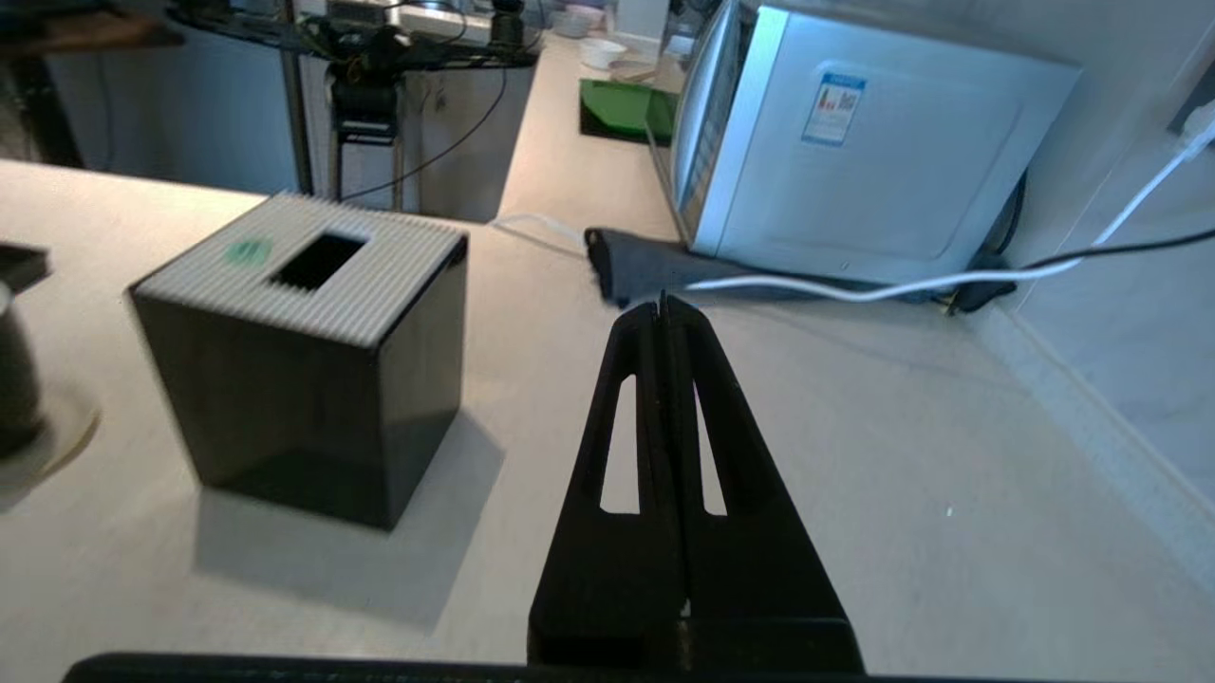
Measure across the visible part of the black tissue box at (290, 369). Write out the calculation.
Real size ~ 18.6 cm
Endpoints: (268, 500), (319, 201)
Apparent size = sqrt((319 - 268)**2 + (500 - 201)**2) = 303 px
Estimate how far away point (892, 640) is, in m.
0.379
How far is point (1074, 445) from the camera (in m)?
0.565
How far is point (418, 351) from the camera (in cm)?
34.6
